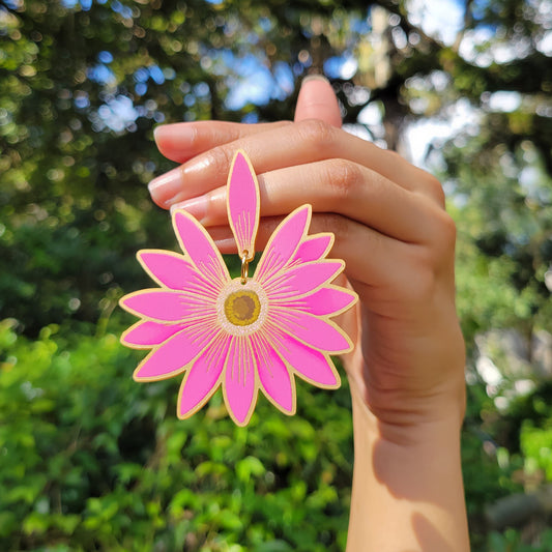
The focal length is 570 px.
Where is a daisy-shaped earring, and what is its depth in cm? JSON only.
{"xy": [240, 309], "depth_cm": 19.8}
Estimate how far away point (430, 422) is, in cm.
25.9
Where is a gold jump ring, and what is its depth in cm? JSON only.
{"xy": [244, 266], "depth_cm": 19.7}
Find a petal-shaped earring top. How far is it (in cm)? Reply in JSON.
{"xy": [243, 204], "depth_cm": 19.5}
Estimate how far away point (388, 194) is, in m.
0.210
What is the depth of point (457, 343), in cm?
25.7
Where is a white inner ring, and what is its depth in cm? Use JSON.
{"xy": [233, 289], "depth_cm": 19.8}
